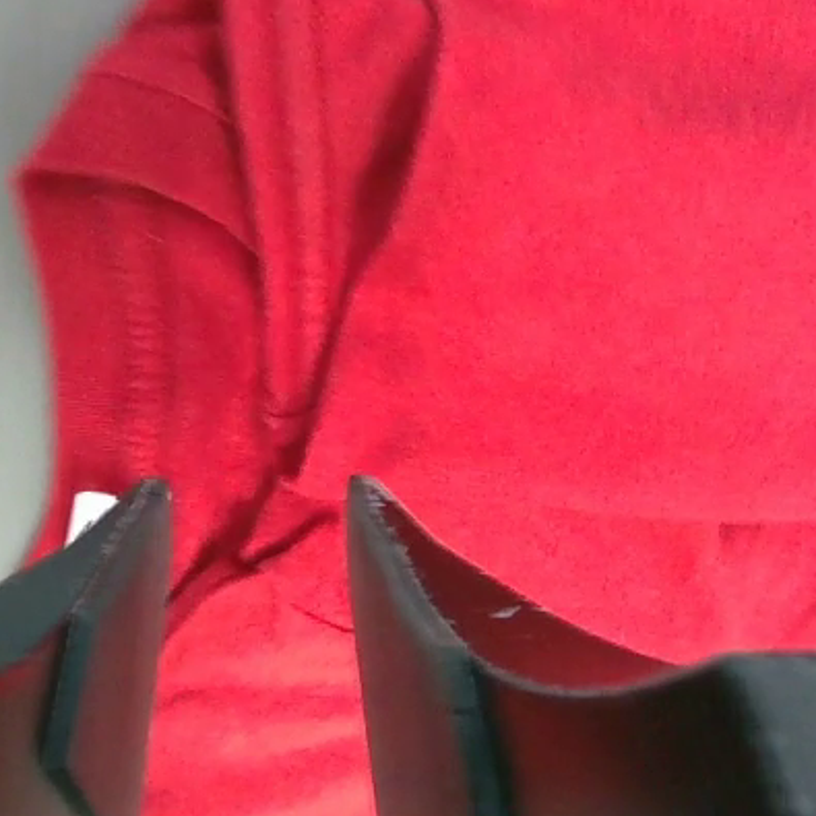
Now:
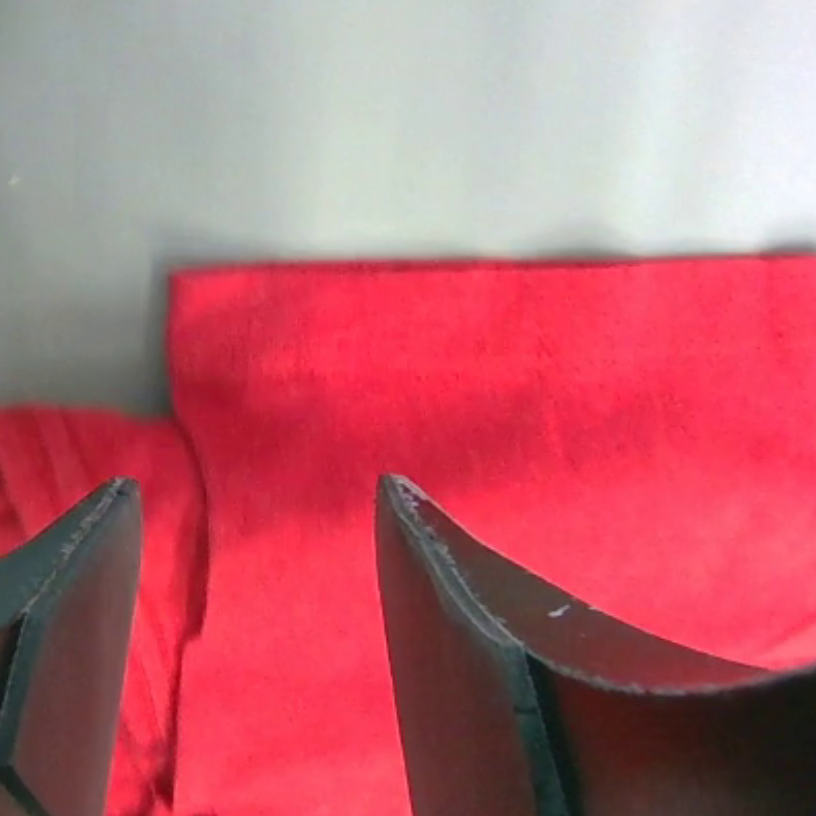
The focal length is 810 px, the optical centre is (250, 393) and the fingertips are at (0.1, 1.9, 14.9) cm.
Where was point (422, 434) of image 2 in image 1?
[686, 77]
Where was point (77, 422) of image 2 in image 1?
out of view
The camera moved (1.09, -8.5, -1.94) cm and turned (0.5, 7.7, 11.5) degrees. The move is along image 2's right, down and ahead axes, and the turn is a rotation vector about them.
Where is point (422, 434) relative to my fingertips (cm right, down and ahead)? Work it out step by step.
Same point in image 1: (686, 77)
Lens distortion: small
With the camera's turn undone = (686, 77) rotated by (-0.5, -7.7, -11.5) degrees = (489, 37)
Disparity in y = 37 - 434 = -397 px
Pixels from centre = 37 - 393 = -356 px
Depth = (focal length * move down - pixels from centre * move ahead) / disparity = (810 * (-8.5) - (-356) * (-1.94)) / (-397) = (-6885 - 690.64) / (-397) = -7575.64 / (-397) = 19.1 cm
Right of the camera = (x - centre x) * depth / focal length = (422 - 250) * 19.1 / 810 = 4.1 cm
Down from the camera = (y - centre y) * depth / focal length = (434 - 393) * 19.1 / 810 = 1.0 cm
From the fingertips = (right, down, depth) - fingertips = (4.1, 1.0, 19.1) - (0.1, 1.9, 14.9) = (4.0, -0.9, 4.2) cm
Would closing now pinch that exact spot? no
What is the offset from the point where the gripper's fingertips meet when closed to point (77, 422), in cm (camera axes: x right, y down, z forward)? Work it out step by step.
Same point in image 1: out of view, so can't triangulate
Depth by eye: about 17.0 cm
Right of the camera = (x - centre x) * depth / focal length = (77 - 250) * 17.0 / 810 = -3.6 cm
Down from the camera = (y - centre y) * depth / focal length = (422 - 393) * 17.0 / 810 = 0.6 cm
From the fingertips = (right, down, depth) - fingertips = (-3.6, 0.6, 17.0) - (0.1, 1.9, 14.9) = (-3.7, -1.3, 2.1) cm
Would closing now pinch that exact spot? no
